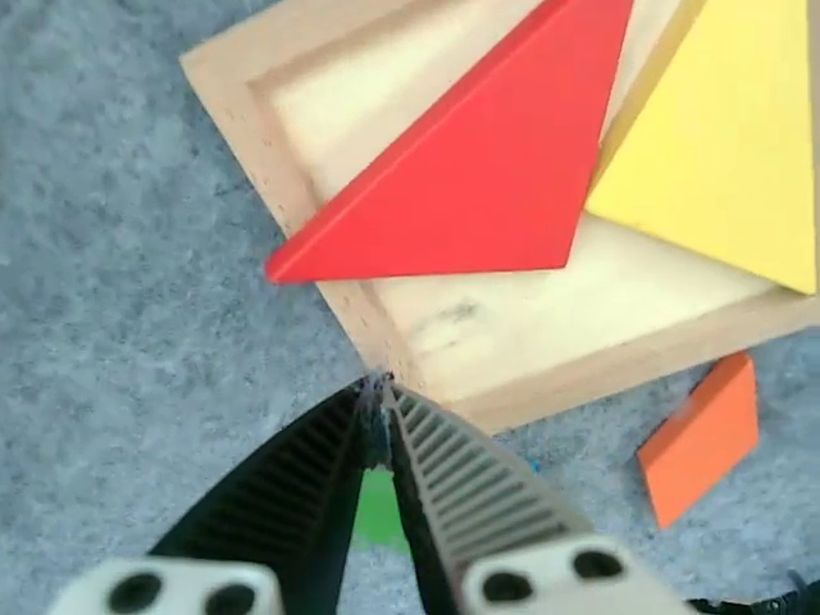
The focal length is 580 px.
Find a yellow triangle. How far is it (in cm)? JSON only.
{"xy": [730, 142], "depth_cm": 12.1}
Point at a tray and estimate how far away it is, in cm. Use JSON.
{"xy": [245, 77], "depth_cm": 10.9}
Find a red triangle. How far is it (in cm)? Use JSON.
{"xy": [487, 180], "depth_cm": 12.1}
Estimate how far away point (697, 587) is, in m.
0.239
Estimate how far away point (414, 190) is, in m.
0.120
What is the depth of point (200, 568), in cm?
7.5
